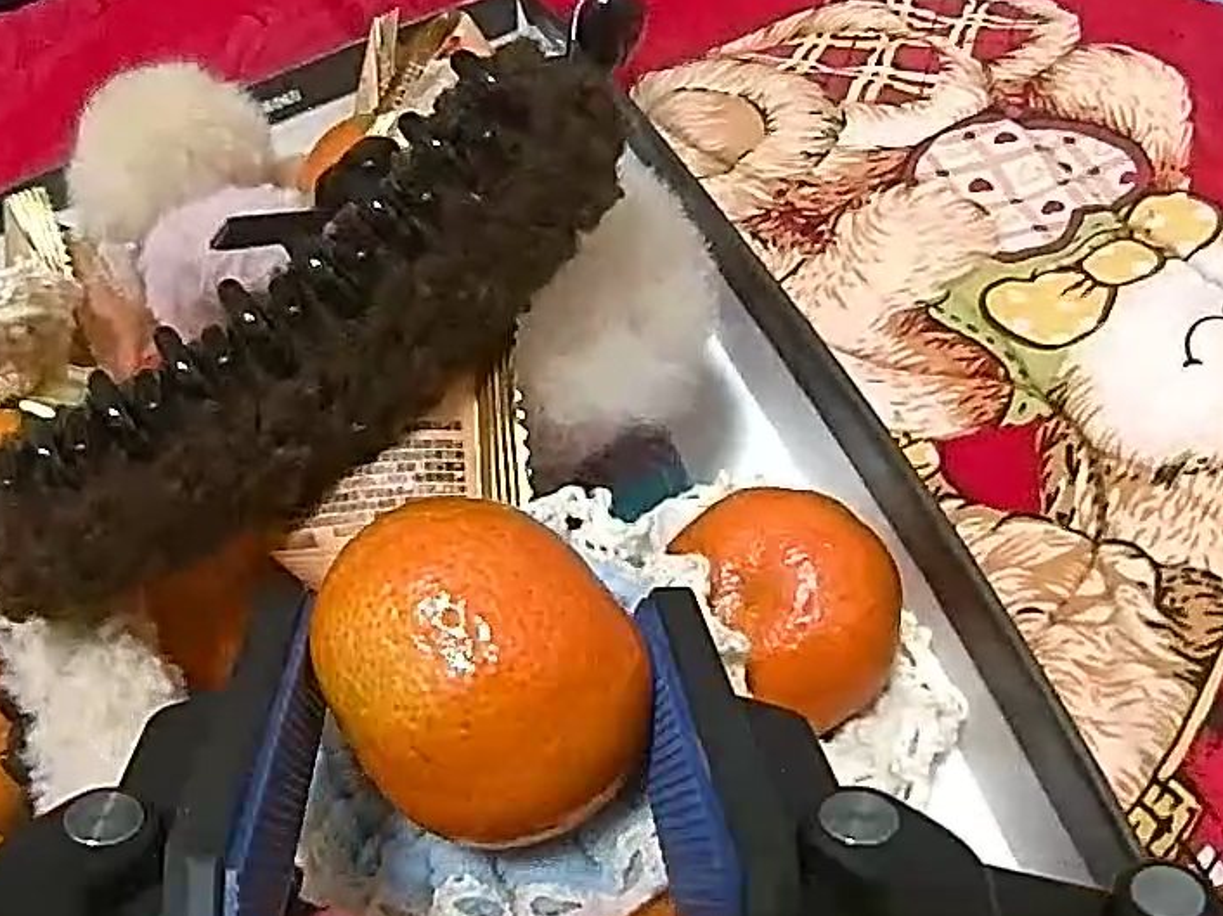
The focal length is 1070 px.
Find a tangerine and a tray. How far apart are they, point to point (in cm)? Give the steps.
Tangerine: pixel (477, 667), depth ≈ 9.8 cm
Tray: pixel (841, 381), depth ≈ 17.1 cm
Gap in the image plane ≈ 6.6 cm
Depth gap = 17.1 - 9.8 = 7.3 cm
Distance = sqrt(gap in the image plane^2 + depth gap^2) = sqrt(6.6^2 + 7.3^2) = 9.8 cm
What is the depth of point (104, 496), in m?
0.14
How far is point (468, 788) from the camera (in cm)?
9.8
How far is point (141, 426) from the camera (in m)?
0.15
